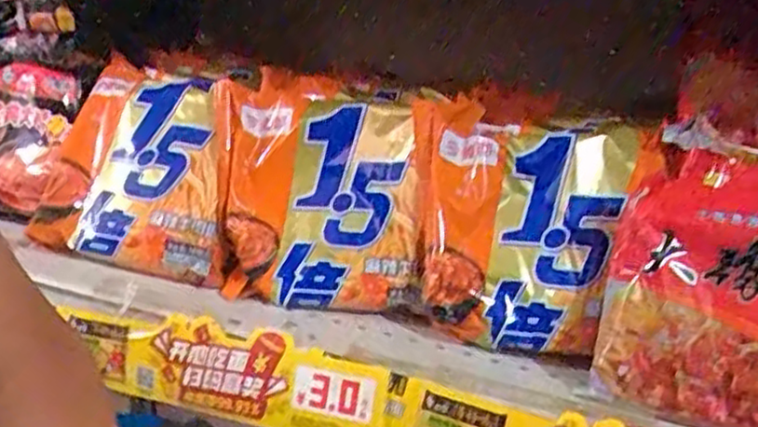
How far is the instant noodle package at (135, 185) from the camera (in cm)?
55.9
